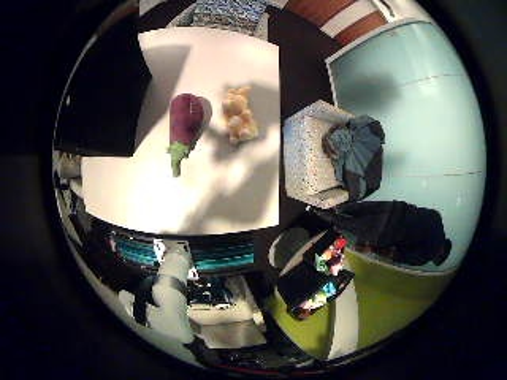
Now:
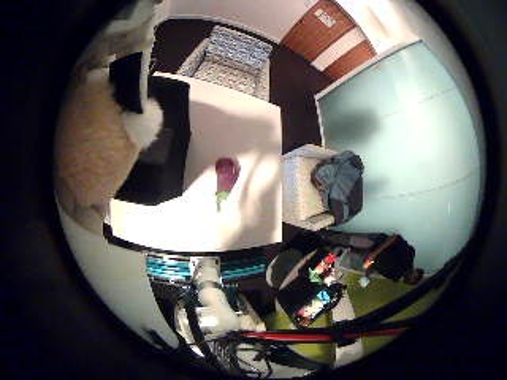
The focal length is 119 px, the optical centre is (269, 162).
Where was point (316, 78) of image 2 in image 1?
[326, 41]
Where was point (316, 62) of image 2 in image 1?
[325, 28]
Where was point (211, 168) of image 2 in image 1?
[167, 113]
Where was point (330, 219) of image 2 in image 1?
[344, 196]
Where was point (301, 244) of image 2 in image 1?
[309, 223]
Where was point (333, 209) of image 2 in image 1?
[348, 184]
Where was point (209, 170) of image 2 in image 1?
[165, 117]
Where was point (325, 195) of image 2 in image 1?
[339, 166]
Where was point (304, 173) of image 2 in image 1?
[314, 137]
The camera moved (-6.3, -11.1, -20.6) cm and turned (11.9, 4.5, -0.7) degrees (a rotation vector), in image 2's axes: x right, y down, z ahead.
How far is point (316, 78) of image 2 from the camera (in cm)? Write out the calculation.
Same point in image 1: (326, 41)
Lens distortion: too large to triangulate
Estimated depth ≈ 302.2 cm
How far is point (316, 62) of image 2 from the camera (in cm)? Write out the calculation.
Same point in image 1: (325, 28)
Lens distortion: too large to triangulate
Estimated depth ≈ 306.2 cm
